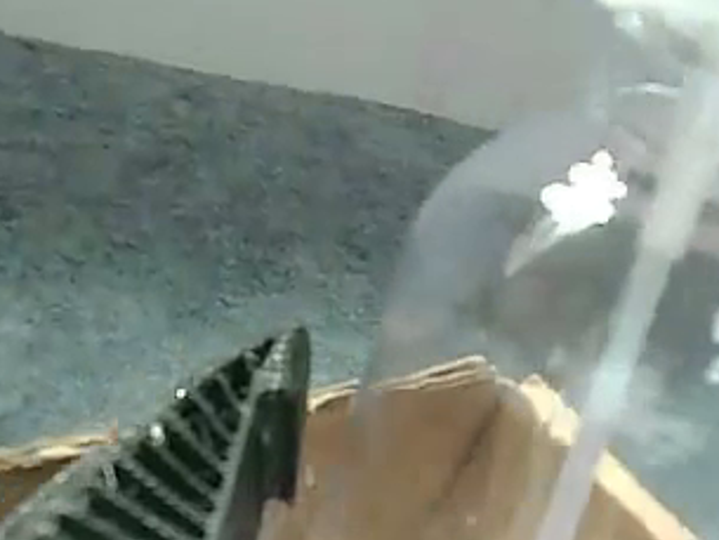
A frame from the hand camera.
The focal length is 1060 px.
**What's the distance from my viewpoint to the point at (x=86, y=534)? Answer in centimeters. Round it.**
about 9 centimeters

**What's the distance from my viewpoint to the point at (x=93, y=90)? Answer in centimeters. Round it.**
about 28 centimeters

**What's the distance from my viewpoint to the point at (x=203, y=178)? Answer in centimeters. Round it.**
about 26 centimeters

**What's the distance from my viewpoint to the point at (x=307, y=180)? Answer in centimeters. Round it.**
about 28 centimeters

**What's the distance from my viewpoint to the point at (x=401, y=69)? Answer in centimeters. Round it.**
about 32 centimeters

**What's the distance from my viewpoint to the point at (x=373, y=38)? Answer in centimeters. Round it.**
about 31 centimeters

